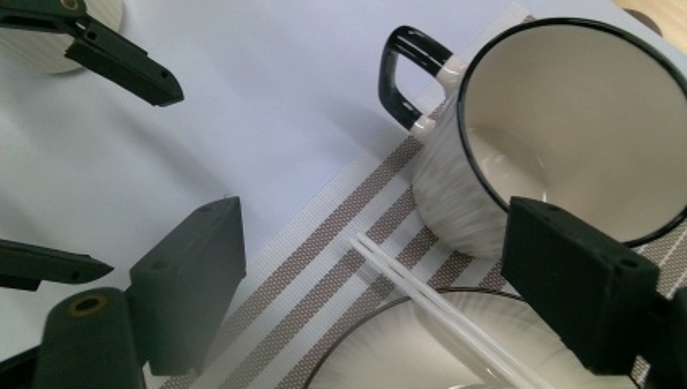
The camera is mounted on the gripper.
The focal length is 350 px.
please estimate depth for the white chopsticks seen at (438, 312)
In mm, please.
approx. 167 millimeters
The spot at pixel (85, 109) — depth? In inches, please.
approx. 9.1 inches
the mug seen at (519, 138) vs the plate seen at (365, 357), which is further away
the mug
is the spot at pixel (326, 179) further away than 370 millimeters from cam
no
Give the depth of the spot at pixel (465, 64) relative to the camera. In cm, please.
approx. 14.7 centimeters
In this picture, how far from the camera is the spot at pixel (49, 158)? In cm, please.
approx. 22.4 centimeters
